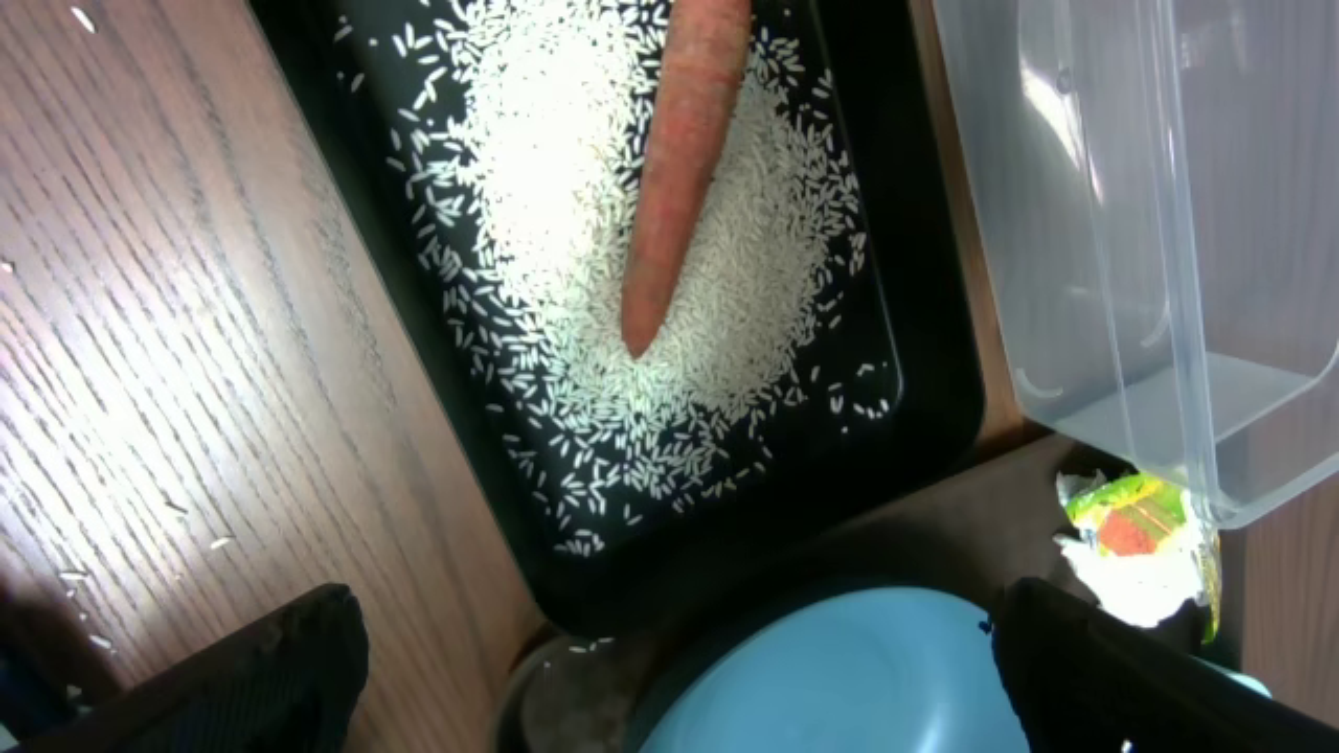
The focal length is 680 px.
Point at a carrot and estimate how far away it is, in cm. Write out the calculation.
Pixel: (704, 59)
Endpoints: (644, 169), (710, 182)
Apparent size = √((710 − 644)² + (182 − 169)²) = 67 px
Physical size ≈ 2.3 cm
Distance = focal length × physical size ÷ apparent size = 680 × 2.3 ÷ 67 = 23.3 cm
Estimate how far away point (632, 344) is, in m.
0.252
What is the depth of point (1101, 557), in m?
0.333
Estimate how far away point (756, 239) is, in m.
0.262
